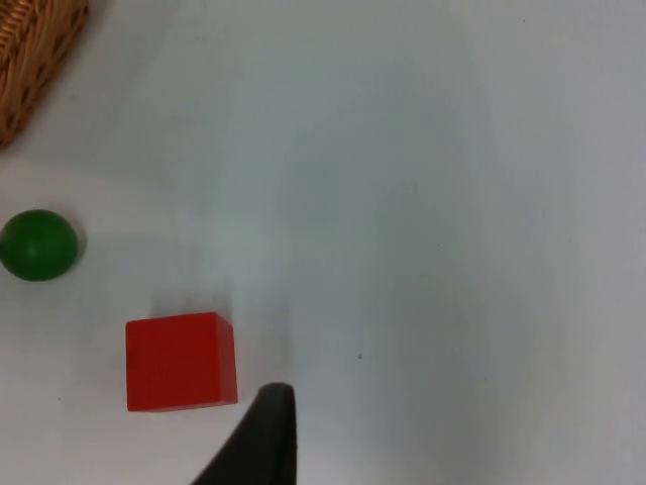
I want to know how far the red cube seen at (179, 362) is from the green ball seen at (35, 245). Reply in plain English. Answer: Between the red cube seen at (179, 362) and the green ball seen at (35, 245), the distance is 4.6 inches.
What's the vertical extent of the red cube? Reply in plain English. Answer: In this pose, the height of the red cube is 2.0 inches.
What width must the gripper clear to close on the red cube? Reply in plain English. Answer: The span of the red cube from edge to edge is 2.4 inches.
